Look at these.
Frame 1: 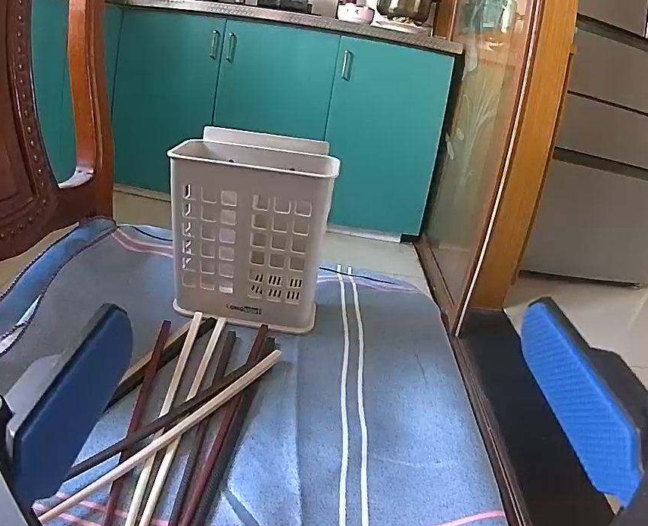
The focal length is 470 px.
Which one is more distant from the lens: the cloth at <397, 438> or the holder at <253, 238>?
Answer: The holder, by depth.
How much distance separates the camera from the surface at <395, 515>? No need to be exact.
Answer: Maybe 25 cm.
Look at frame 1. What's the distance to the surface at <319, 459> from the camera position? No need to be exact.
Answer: It's roughly 28 cm from the lens.
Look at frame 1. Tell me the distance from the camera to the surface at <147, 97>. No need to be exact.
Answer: I'd say 157 cm.
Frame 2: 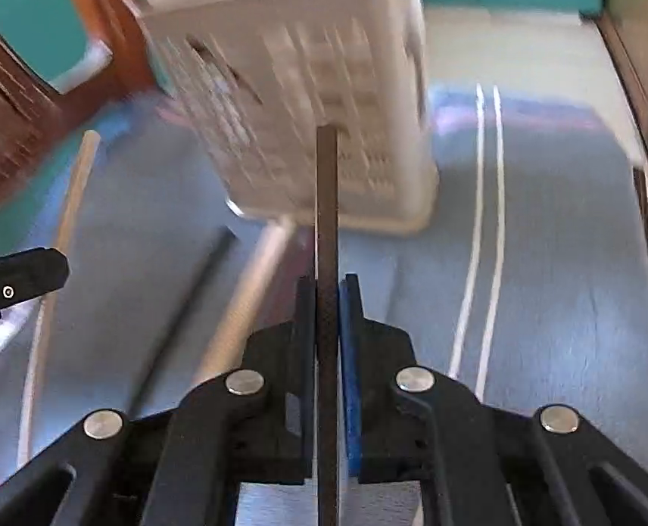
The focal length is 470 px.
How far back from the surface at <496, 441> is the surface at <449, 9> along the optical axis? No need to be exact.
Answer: That's about 123 cm.
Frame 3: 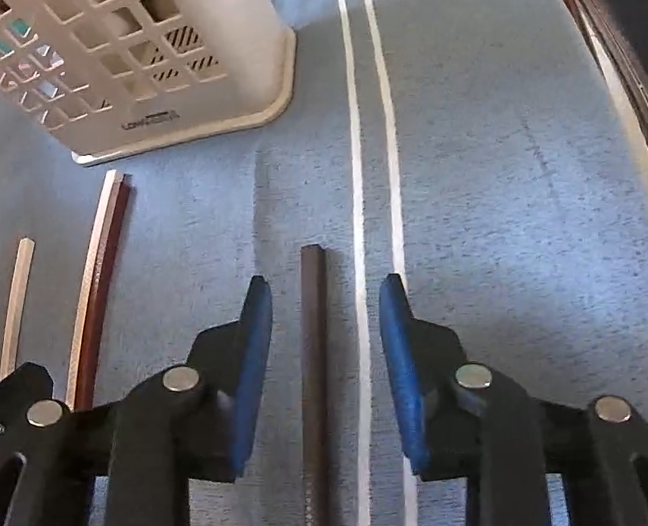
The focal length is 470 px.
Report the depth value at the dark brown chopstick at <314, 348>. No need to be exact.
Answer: 15 cm, roughly.
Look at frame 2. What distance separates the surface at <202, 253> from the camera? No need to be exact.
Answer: About 29 cm.
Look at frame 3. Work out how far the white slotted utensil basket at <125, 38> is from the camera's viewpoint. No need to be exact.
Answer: 15 cm.
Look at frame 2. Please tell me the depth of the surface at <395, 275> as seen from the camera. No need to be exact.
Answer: Depth: 24 cm.
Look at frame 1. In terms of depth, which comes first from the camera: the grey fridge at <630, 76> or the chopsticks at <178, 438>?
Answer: The chopsticks, I think.
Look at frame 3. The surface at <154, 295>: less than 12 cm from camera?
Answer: No
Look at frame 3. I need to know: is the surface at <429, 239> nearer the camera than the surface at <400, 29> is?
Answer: Yes
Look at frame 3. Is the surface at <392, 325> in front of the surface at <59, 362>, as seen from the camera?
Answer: Yes
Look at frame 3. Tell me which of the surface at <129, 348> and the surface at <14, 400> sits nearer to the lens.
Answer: The nearer one is the surface at <14, 400>.
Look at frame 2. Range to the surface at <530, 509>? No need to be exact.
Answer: Roughly 7 cm.
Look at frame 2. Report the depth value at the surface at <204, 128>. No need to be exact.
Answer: That's 24 cm.
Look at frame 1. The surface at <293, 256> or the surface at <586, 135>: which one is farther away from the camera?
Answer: The surface at <586, 135>, by depth.
